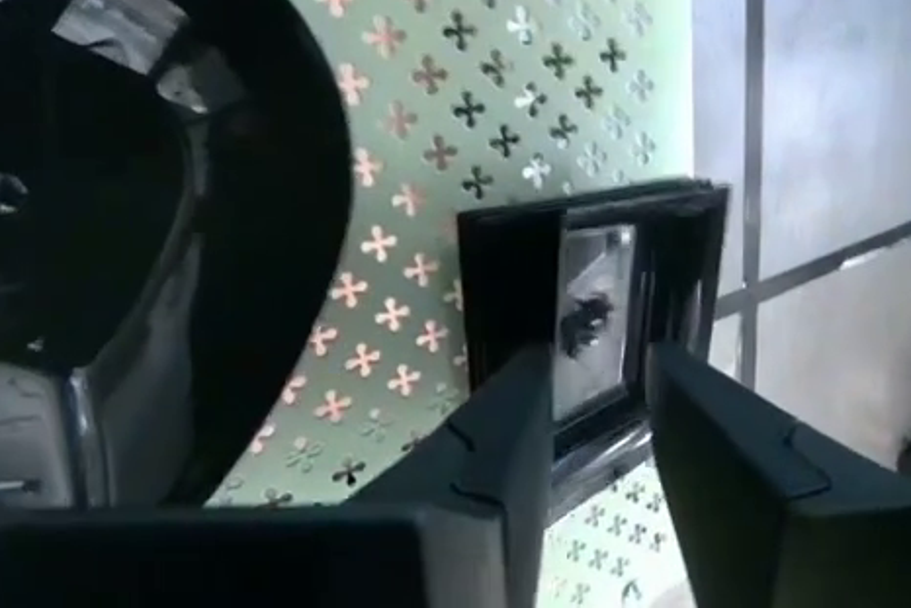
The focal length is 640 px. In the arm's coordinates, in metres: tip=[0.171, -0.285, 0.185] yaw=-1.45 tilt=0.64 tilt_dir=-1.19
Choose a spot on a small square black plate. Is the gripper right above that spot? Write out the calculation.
Small square black plate: pixel (593, 304)
Spot straight below the gripper: (517, 324)
Gap right in the picture ~ 0.016 m
Gap up in the picture ~ 0.002 m
Picture right, in the arm's axes = (cos(yaw), sin(yaw)) = (cos(-1.45), sin(-1.45)) = (0.121, -0.993)
Picture up, in the arm's axes = (-sin(yaw), cos(yaw)) = (0.993, 0.121)
Move = gap right * picture right + gap up * picture up = 0.016 * (0.121, -0.993) + 0.002 * (0.993, 0.121) = (0.004, -0.016) m
New position = tip + move = (0.171, -0.285) + (0.004, -0.016) = (0.175, -0.301) m
Distance to move = sqrt(0.004**2 + (-0.016)**2) = 0.016 m
Lined up (within 0.02 m)? 0.016 < 0.02, so yes
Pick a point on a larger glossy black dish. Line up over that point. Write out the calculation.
Larger glossy black dish: pixel (106, 198)
Spot straight below the gripper: (517, 324)
Gap right in the picture ~ -0.068 m
Gap up in the picture ~ 0.029 m
Picture right, in the arm's axes = (cos(yaw), sin(yaw)) = (cos(-1.45), sin(-1.45)) = (0.121, -0.993)
Picture up, in the arm's axes = (-sin(yaw), cos(yaw)) = (0.993, 0.121)
Move = gap right * picture right + gap up * picture up = -0.068 * (0.121, -0.993) + 0.029 * (0.993, 0.121) = (0.021, 0.071) m
New position = tip + move = (0.171, -0.285) + (0.021, 0.071) = (0.192, -0.214) m
Distance to move = sqrt(0.021**2 + 0.071**2) = 0.074 m
Lined up to begin with (within 0.02 m)? 0.074 >= 0.02, so no
